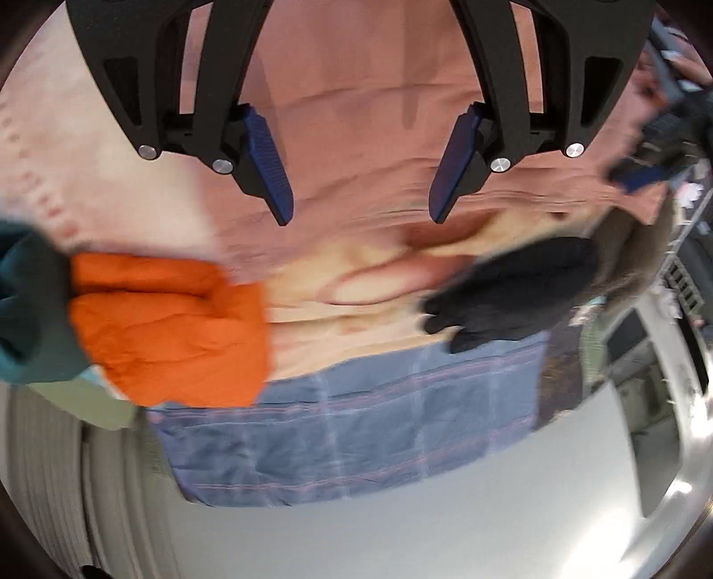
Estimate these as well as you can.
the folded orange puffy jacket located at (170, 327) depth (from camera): 8 inches
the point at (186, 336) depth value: 8 inches
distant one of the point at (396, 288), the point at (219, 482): The point at (219, 482)
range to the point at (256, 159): 3 inches
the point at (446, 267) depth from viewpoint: 13 inches
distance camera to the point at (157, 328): 8 inches
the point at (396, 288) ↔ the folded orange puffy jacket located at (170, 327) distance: 10 inches
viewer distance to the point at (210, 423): 30 inches
